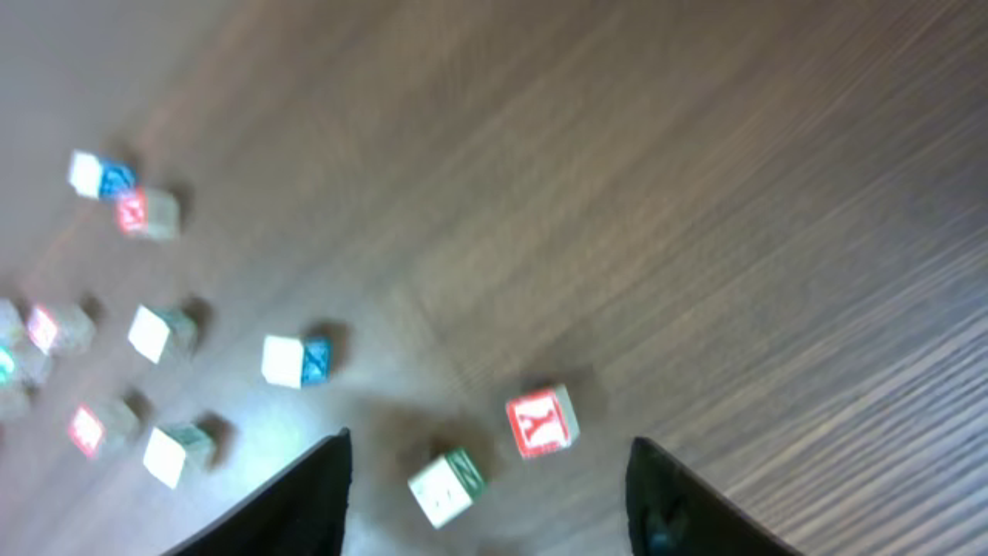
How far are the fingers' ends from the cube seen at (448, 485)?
21.4 cm
